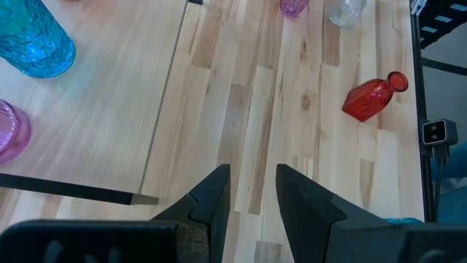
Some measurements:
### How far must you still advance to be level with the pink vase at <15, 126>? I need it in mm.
Still 116mm.

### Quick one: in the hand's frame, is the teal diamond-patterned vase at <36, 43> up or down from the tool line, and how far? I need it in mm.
Go 60mm up.

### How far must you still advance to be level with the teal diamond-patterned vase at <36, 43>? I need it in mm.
Still 133mm.

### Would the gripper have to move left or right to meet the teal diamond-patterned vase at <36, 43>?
My answer: left.

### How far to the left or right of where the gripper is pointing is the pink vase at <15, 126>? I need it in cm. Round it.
That's 22cm left.

